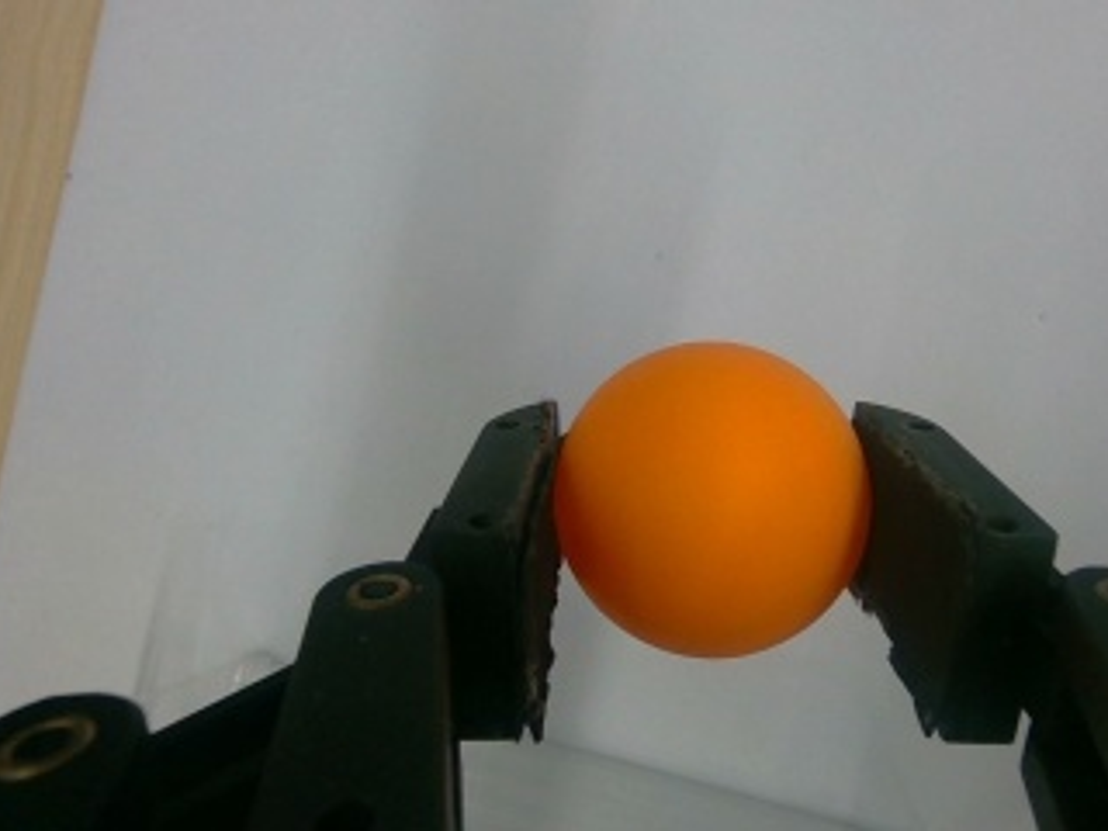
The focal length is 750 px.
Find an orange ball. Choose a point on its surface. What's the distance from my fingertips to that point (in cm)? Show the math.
Where the fingertips would meet: pixel (704, 465), depth: about 11.4 cm
Orange ball: pixel (708, 476), depth: about 7.7 cm
Forward = object depth - fingertip depth = 7.7 - 11.4 = -3.7 cm
Right of the fingertips: about -0.3 cm
Down from the fingertips: about -0.1 cm
Total distance = sqrt(forward^2 + right^2 + down^2) = sqrt((-3.7)^2 + (-0.3)^2 + (-0.1)^2) = 3.7 cm
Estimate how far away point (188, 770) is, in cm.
5.8
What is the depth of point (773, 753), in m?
0.251
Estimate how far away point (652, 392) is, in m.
0.084
